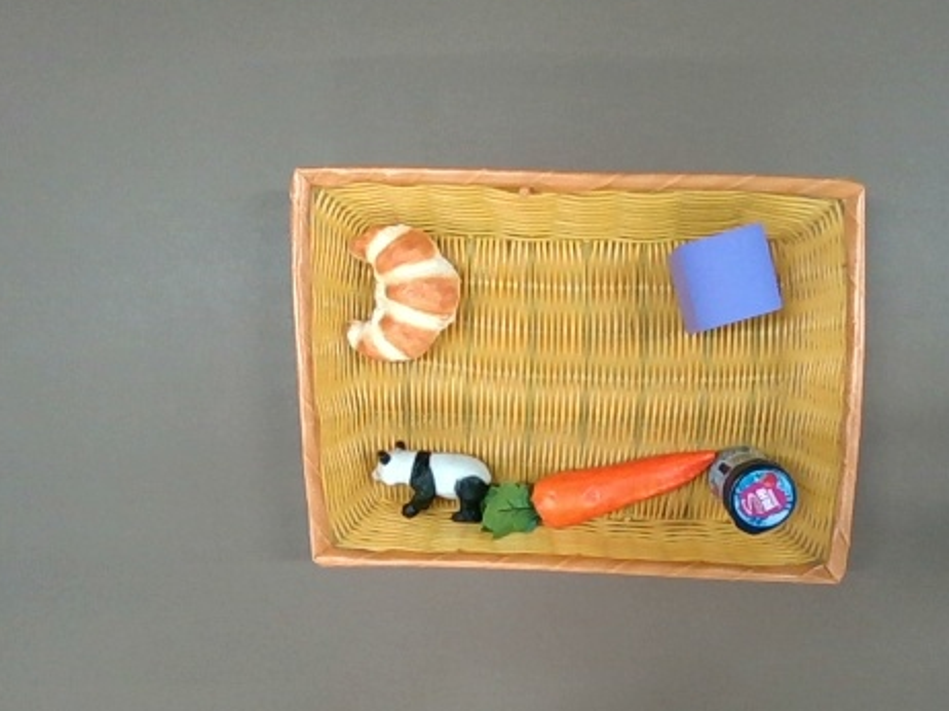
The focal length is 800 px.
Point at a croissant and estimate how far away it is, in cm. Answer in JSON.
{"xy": [418, 286], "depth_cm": 57.3}
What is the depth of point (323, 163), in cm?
60.9
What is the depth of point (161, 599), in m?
0.671
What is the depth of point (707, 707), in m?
0.669
